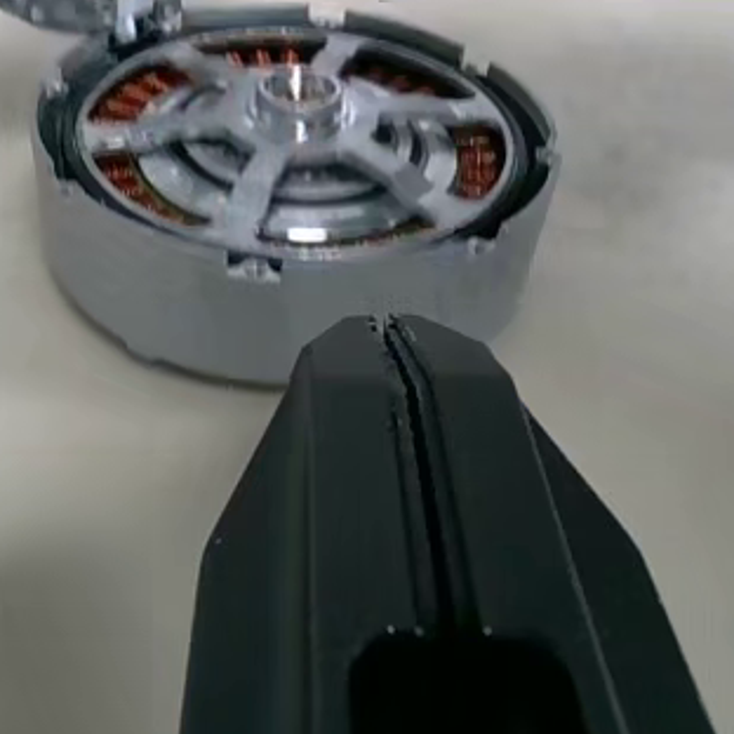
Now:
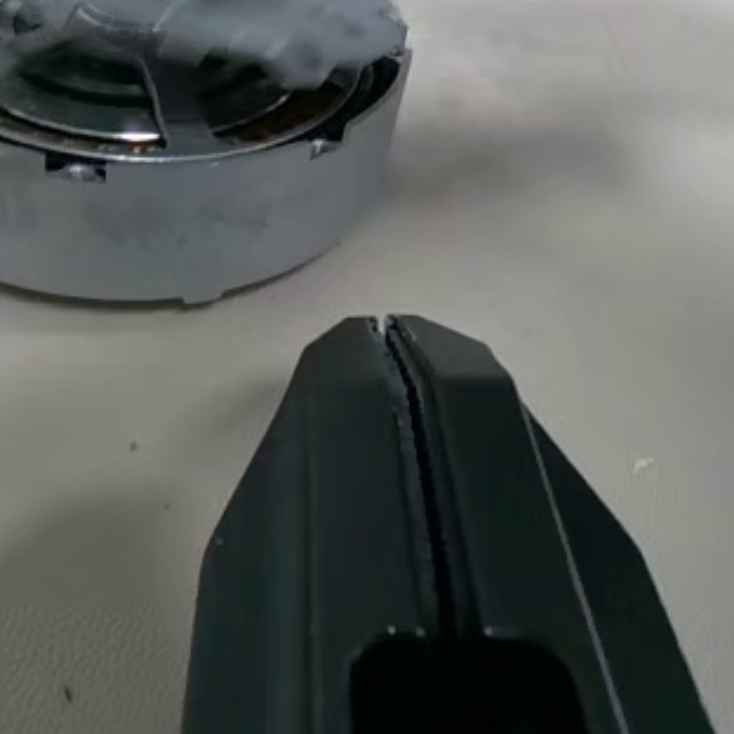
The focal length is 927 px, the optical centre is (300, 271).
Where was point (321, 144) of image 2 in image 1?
[475, 243]
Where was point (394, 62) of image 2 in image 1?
[543, 164]
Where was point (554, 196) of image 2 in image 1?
[701, 290]
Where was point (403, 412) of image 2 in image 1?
on the gripper
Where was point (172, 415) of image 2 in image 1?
hidden
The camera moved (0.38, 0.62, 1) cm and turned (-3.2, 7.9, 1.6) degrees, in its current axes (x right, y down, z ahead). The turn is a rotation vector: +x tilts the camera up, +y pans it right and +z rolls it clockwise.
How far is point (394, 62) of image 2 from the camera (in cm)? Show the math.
In image 1: (543, 164)
Lens distortion: small
With the camera's turn undone = (543, 164) rotated by (3.2, -7.9, -1.6) degrees = (408, 110)
Shift in y = 110 − 62 = 48 px
Pixels from centre = 110 − 271 = -161 px
Depth = (focal length × move down − pixels from centre × move ahead) / shift = (927 × 0.62 − (-161) × 1) / 48 = (574.74 − (-161)) / 48 = 735.74 / 48 = 15.3 cm
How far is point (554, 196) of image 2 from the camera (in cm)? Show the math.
In image 1: (701, 290)
Lens distortion: small
With the camera's turn undone = (701, 290) rotated by (3.2, -7.9, -1.6) degrees = (557, 230)
Shift in y = 230 − 196 = 34 px
Pixels from centre = 230 − 271 = -41 px
Depth = (focal length × move down − pixels from centre × move ahead) / shift = (927 × 0.62 − (-41) × 1) / 34 = (574.74 − (-41)) / 34 = 615.74 / 34 = 18.1 cm
